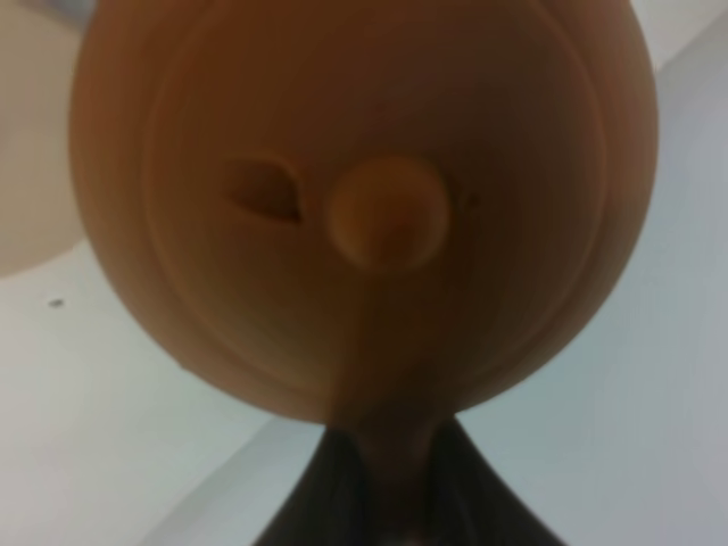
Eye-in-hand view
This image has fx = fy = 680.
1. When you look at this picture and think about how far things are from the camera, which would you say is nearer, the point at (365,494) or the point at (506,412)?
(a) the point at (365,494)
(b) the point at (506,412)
(a)
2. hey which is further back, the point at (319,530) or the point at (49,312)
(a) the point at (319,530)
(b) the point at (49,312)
(b)
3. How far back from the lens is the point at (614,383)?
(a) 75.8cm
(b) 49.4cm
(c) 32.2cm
(c)
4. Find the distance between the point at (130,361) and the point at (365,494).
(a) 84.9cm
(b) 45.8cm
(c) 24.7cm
(c)
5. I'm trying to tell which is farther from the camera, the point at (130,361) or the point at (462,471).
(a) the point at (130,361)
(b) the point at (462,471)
(a)
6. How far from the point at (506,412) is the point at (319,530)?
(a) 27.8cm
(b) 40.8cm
(a)
